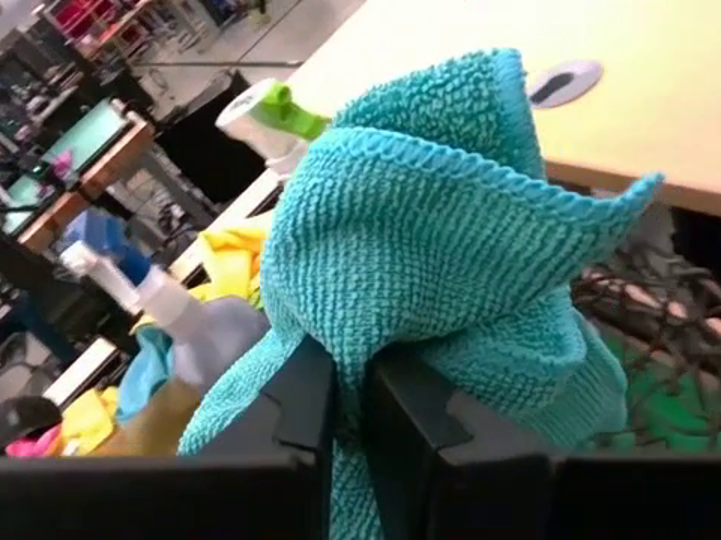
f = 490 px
distance left right from fingers to the blue towel at (431, 246)? Answer: 1.5 centimetres right
